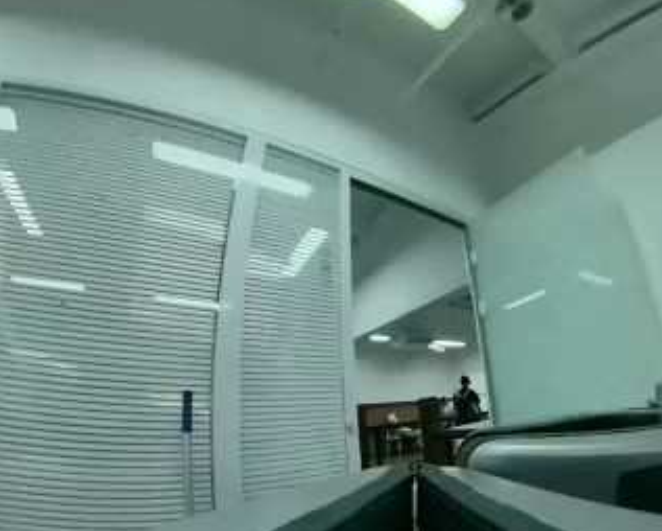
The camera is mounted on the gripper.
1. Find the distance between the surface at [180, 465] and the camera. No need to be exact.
87 cm
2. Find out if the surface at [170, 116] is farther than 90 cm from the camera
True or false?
true
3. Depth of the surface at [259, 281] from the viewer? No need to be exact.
125 cm
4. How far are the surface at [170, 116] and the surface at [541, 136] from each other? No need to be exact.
245 cm
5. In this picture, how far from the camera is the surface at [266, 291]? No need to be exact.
124 cm
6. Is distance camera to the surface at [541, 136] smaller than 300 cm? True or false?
true
